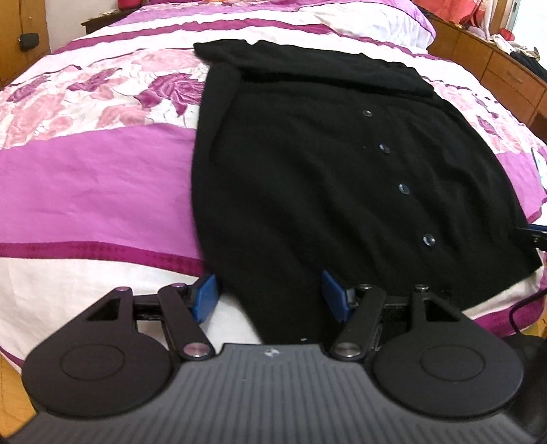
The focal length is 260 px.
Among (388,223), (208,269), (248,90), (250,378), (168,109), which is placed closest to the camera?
(250,378)

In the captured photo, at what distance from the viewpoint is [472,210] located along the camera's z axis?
0.205 metres

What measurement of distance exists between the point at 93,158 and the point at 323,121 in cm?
22.5

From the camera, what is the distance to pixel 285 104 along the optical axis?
0.257 meters

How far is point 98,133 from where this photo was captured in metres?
0.197

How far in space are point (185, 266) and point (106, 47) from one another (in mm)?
627

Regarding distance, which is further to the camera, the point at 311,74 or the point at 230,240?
the point at 311,74

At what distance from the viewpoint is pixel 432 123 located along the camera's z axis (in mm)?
295

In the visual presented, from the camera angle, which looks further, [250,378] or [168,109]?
[168,109]

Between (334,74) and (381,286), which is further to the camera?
(334,74)

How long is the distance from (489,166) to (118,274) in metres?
0.427

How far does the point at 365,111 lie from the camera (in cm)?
27.6

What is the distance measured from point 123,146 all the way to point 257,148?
0.119m

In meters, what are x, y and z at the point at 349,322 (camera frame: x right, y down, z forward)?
(0.025, 0.035, 0.074)

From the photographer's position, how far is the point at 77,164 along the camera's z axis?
172mm

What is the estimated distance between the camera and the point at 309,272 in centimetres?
15.0

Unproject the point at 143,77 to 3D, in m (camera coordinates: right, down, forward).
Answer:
(-0.169, -0.178, 0.269)

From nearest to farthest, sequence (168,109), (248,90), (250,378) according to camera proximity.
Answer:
(250,378) → (168,109) → (248,90)

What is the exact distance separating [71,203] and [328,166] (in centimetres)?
21.0

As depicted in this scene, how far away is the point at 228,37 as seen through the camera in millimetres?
458

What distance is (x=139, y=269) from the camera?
13.2 centimetres

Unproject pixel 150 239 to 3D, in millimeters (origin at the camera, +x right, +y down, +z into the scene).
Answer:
(-77, 16, 147)

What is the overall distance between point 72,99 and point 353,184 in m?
0.361
